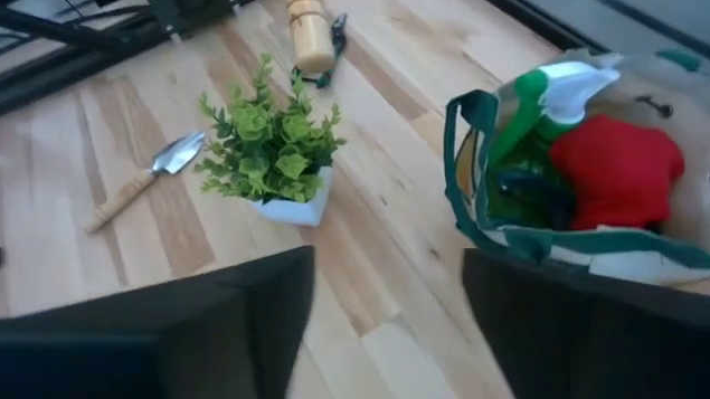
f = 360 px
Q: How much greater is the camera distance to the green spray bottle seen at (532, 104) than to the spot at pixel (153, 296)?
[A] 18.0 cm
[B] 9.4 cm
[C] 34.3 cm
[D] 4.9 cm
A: A
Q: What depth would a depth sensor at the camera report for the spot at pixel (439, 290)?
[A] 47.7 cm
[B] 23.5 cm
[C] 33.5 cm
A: C
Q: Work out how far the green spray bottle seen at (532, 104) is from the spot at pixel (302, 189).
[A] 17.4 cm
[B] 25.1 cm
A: A
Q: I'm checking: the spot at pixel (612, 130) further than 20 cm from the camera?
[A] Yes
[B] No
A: A
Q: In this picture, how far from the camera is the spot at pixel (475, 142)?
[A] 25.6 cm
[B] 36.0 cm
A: A
